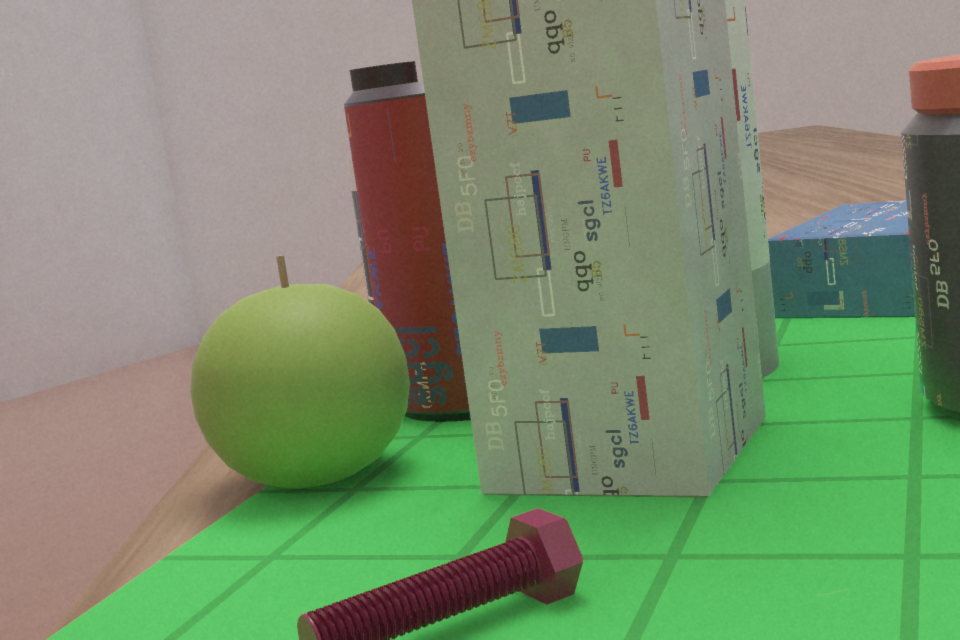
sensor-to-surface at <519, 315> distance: 14.1 inches
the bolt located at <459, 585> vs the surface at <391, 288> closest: the bolt located at <459, 585>
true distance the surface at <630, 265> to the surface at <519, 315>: 1.4 inches
